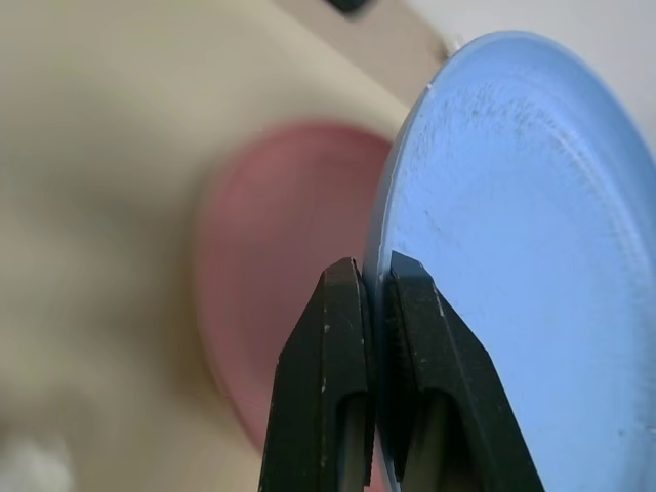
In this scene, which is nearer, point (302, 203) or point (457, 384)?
point (457, 384)

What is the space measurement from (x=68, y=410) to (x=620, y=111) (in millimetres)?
255

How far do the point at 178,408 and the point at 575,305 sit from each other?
0.16 m

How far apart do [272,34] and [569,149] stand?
0.22 meters

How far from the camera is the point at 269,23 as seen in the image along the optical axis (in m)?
0.30

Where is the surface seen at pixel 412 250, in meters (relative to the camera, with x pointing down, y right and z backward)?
(0.001, 0.026, -0.117)

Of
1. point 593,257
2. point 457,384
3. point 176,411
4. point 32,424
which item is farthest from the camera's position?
point 593,257

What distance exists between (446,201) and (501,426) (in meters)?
0.08

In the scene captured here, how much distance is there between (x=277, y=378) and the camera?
64 mm

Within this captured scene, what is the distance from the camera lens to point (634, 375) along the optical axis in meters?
0.18

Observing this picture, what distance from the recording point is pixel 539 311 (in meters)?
0.15

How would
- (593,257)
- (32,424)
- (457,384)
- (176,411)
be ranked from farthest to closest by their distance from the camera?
(593,257) > (176,411) > (32,424) > (457,384)

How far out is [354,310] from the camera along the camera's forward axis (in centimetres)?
7.3

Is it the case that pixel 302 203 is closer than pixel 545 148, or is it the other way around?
pixel 545 148

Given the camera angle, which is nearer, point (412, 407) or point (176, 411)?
point (412, 407)

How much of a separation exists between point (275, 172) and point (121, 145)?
0.07 m

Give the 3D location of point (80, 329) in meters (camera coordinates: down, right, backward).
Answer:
(0.029, -0.085, -0.141)

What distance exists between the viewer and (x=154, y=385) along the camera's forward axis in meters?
0.14

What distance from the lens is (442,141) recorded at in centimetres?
12.9

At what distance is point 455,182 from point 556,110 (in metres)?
0.08

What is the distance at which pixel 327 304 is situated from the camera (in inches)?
2.92

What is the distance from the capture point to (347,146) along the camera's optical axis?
9.80 inches

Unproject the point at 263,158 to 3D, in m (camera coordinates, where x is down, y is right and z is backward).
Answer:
(-0.045, -0.030, -0.207)
